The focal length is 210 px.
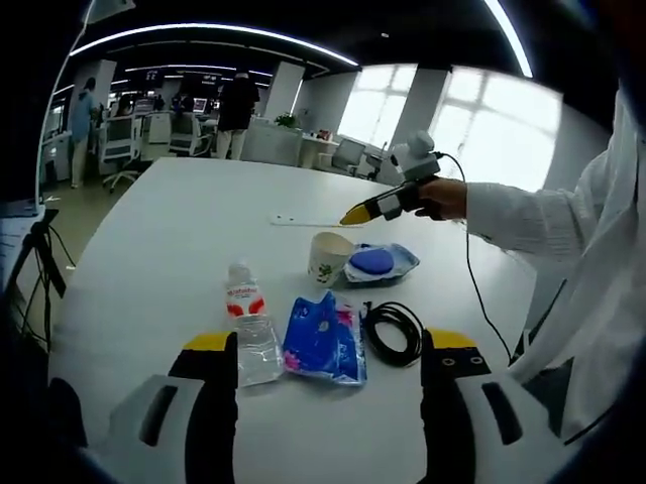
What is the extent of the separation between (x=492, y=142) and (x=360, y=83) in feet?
10.552

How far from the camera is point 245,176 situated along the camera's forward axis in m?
0.742

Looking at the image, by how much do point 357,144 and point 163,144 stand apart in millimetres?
4433

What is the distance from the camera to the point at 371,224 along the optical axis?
27.20 inches

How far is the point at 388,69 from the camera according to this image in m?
2.996

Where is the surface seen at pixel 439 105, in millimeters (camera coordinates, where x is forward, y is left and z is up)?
(2249, -1544, 1894)

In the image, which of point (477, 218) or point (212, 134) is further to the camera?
point (212, 134)

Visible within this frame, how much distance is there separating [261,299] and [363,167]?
3.376 metres

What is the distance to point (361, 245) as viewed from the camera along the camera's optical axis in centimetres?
51.7

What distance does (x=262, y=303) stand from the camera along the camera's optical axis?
0.238m

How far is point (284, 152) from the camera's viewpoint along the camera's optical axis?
1589 millimetres

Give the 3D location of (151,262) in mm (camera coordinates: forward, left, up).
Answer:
(271, 307, -39)

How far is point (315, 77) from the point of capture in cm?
505.5

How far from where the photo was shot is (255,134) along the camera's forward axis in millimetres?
1440

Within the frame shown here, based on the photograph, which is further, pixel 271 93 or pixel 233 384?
pixel 271 93

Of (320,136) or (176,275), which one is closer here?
(176,275)

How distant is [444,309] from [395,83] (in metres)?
4.011

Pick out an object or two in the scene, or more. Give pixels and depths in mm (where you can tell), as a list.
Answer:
- white table (181, 231): 366 mm
- clear water bottle (251, 334)
- paper cup (328, 257): 330 mm
- coiled black cable (394, 330)
- power strip (302, 222): 554 mm
- blue printed packet (324, 338): 260 mm
